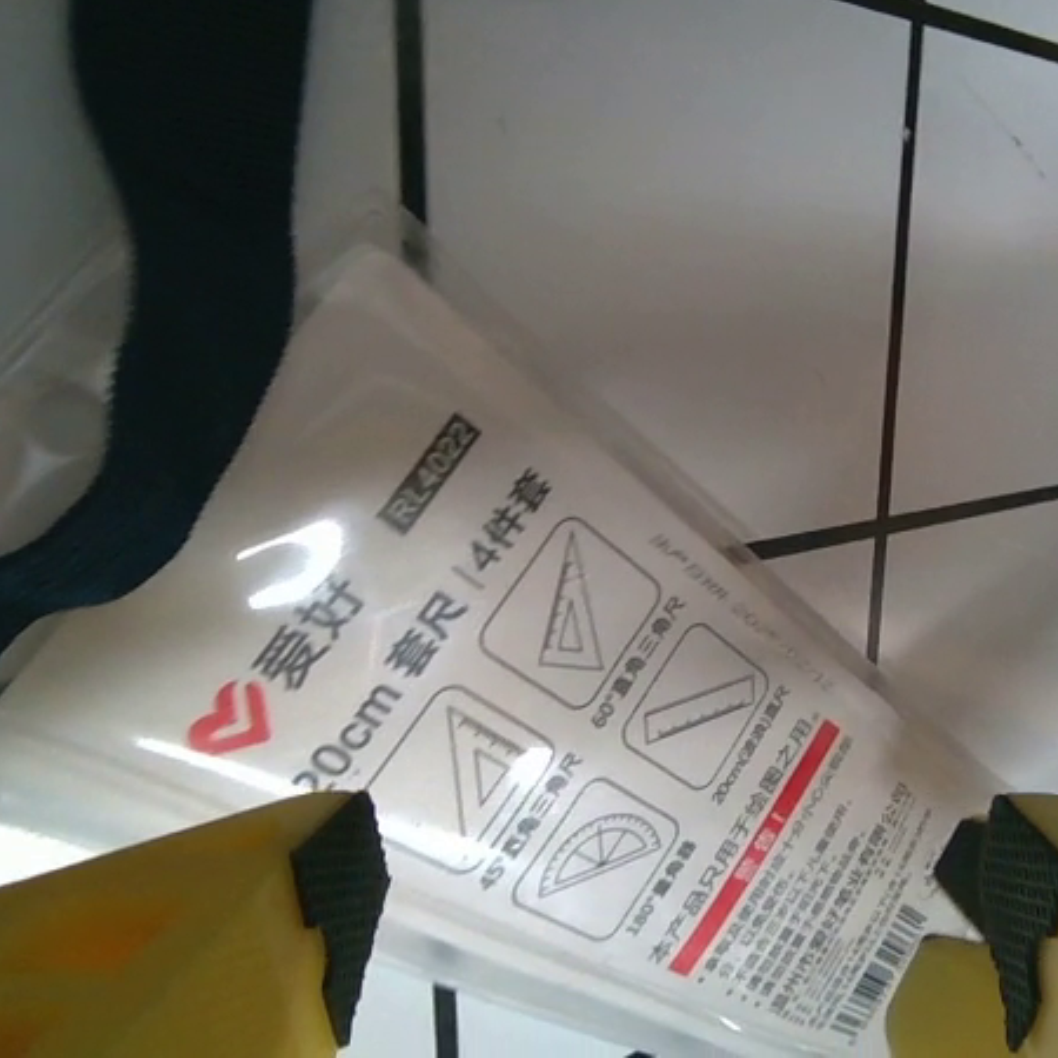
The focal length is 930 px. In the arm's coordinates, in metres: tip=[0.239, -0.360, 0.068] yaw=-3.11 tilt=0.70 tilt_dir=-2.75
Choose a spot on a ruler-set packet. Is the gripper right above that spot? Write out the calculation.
Ruler-set packet: pixel (556, 730)
Where the gripper would land: (441, 665)
Error right in the image ≈ 0.018 m
Error up in the image ≈ -0.017 m
Image right, in the arm's axes = (cos(yaw), sin(yaw)) = (cos(-3.11), sin(-3.11)) = (-1.000, -0.032)
Image up, in the arm's axes = (-sin(yaw), cos(yaw)) = (0.032, -1.000)
Move = error right · image right + error up · image up = 0.018 · (-1.000, -0.032) + (-0.017) · (0.032, -1.000) = (-0.019, 0.016) m
Goal = tip + move = (0.239, -0.360) + (-0.019, 0.016) = (0.220, -0.344) m
Distance to move = √((-0.019)² + 0.016²) = 0.025 m
Lined up (within 0.02 m)? 0.025 ≥ 0.02, so no
